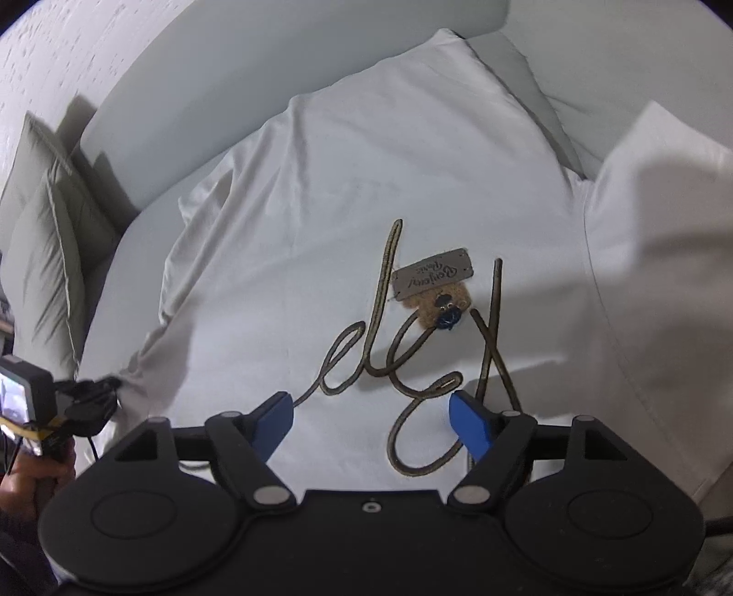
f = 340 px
[request] Give me the difference in range between point (312, 168) and point (349, 324), the first being farther. In metres, please.
[reply] 0.121 m
[request] Distance of point (499, 301) from the lens? In metres, please.
[reply] 0.203 m
[request] What's the depth to point (462, 300)? In metres, please.
[reply] 0.217 m
